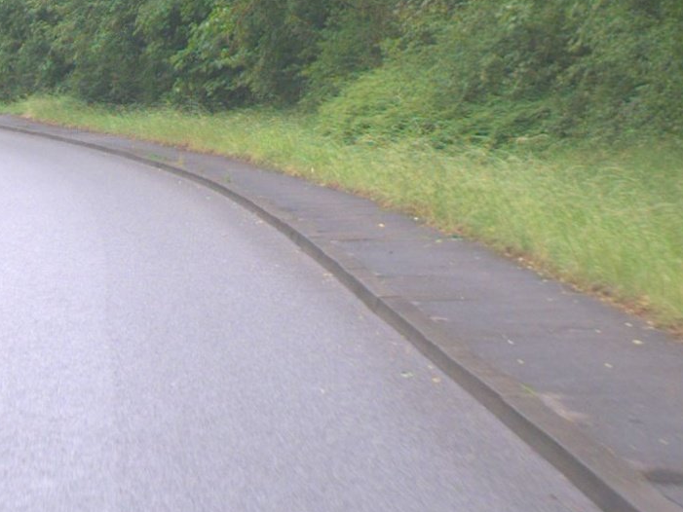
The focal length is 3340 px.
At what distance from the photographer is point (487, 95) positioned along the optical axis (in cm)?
4607

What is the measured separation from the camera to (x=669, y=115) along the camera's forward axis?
35.9m

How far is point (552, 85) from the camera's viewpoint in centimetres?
4523

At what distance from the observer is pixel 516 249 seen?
2585cm

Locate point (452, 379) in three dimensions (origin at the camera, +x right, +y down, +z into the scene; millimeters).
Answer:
(540, 599, 16489)

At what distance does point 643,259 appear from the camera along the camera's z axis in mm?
20790

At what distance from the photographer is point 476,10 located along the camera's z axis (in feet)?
172

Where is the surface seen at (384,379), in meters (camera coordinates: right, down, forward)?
(0.21, 0.60, 16.57)

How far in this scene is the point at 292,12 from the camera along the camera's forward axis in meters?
70.7

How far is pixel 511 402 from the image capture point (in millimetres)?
15050

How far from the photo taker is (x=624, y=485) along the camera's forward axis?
11.8m
